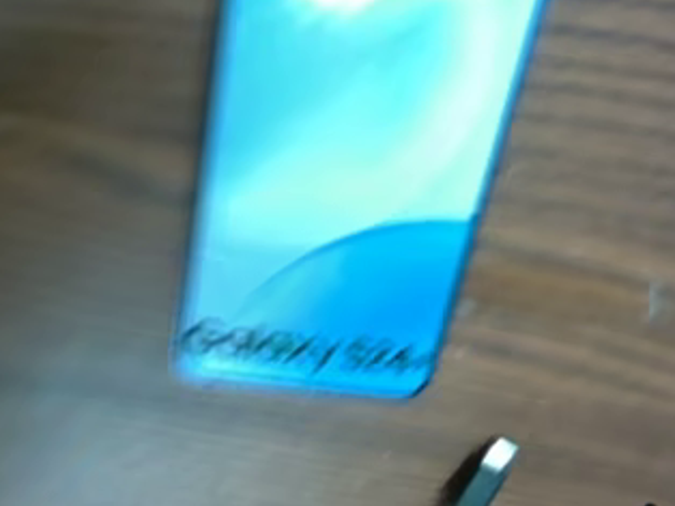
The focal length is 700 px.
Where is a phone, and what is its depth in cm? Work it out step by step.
Position in the image: (377, 20)
Endpoints: (207, 126), (493, 164)
Size in pixels = √((493 - 207)² + (164 - 126)²) = 289 px
Physical size ≈ 7.3 cm
Distance = focal length · physical size / size in pixels = 700 · 7.3 / 289 = 17.7 cm
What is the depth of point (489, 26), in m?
0.163
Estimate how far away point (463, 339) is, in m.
0.209
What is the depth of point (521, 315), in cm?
20.7
